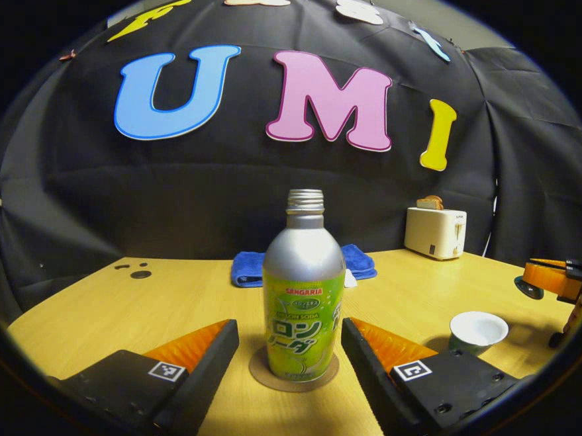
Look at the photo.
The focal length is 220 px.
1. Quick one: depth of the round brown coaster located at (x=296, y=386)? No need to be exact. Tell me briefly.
The round brown coaster located at (x=296, y=386) sits 0.14 m from the camera.
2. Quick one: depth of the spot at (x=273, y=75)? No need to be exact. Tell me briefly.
The spot at (x=273, y=75) sits 0.39 m from the camera.
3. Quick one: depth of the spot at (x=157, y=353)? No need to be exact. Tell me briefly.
The spot at (x=157, y=353) sits 0.08 m from the camera.
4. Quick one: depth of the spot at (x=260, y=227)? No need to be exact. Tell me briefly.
The spot at (x=260, y=227) sits 0.51 m from the camera.
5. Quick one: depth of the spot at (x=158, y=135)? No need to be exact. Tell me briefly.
The spot at (x=158, y=135) sits 0.37 m from the camera.
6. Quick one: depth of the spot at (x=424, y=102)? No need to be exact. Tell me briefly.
The spot at (x=424, y=102) sits 0.49 m from the camera.
